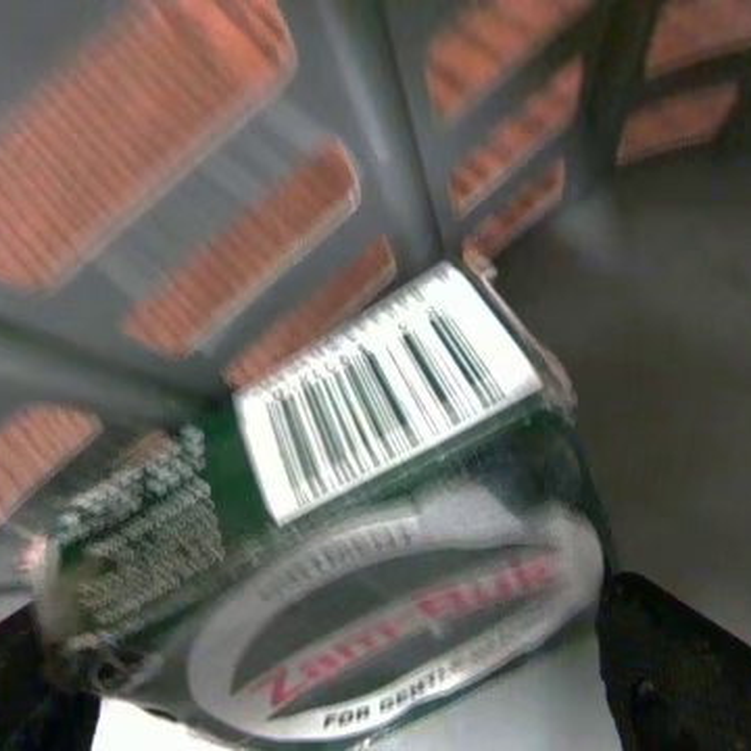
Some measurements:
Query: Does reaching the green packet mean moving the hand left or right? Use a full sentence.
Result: The green packet is positioned to the gripper's left.
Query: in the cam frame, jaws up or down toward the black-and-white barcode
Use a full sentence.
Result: The gripper, to aim squarely at the black-and-white barcode, must move in the image up.
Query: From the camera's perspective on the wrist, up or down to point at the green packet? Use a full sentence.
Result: To point straight at the green packet, the robot's hand shifts in its camera picture up.
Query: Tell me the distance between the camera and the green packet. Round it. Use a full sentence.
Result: From the viewpoint of this photo, the green packet is 6cm away.
